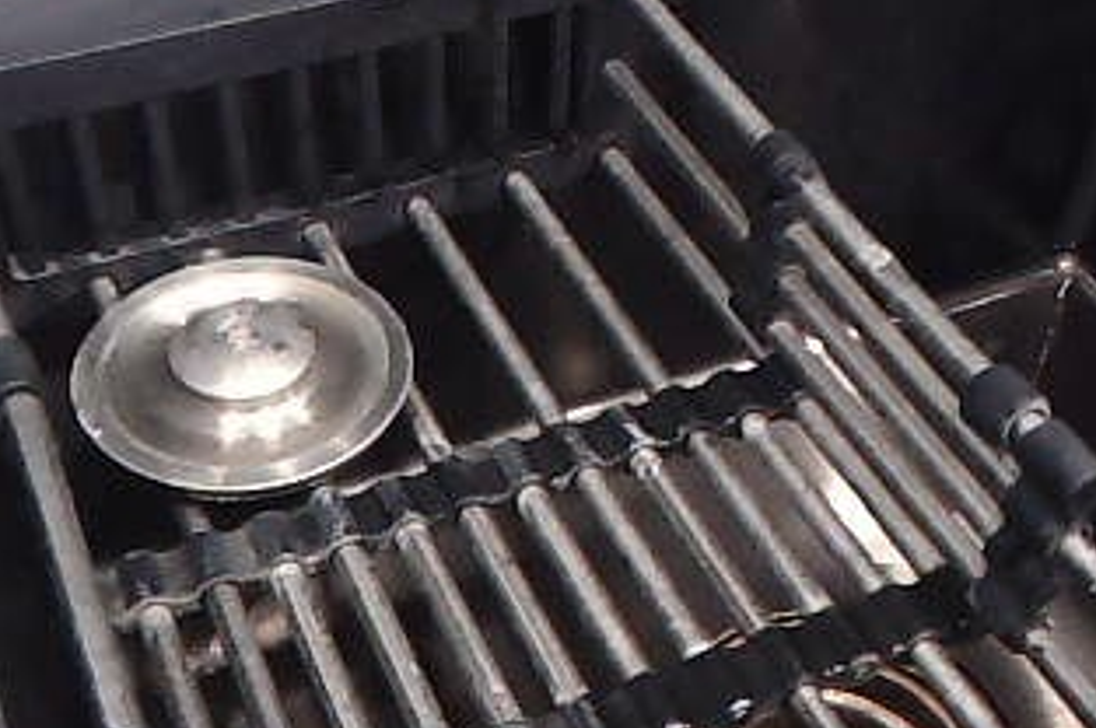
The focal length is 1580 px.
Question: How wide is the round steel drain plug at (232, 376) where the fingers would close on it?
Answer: about 0.086m

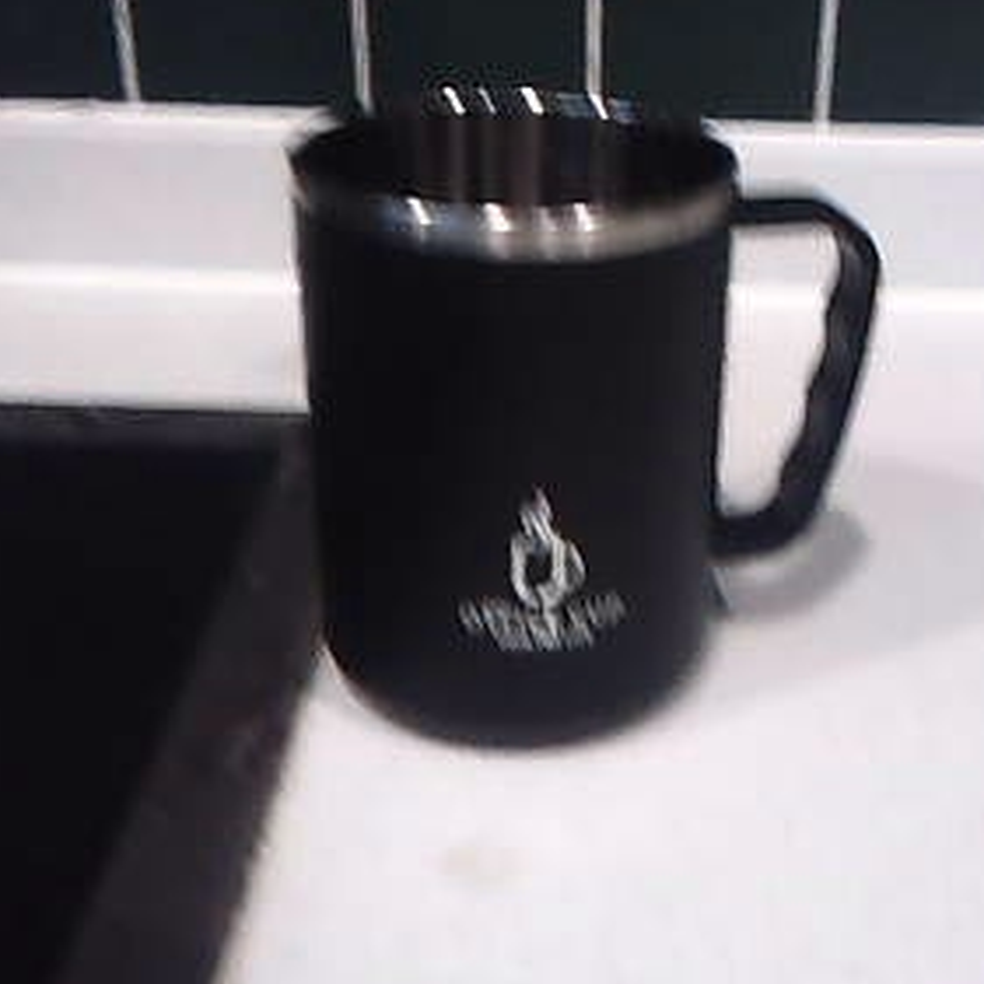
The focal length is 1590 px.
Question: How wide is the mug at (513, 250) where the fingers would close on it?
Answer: about 0.112m

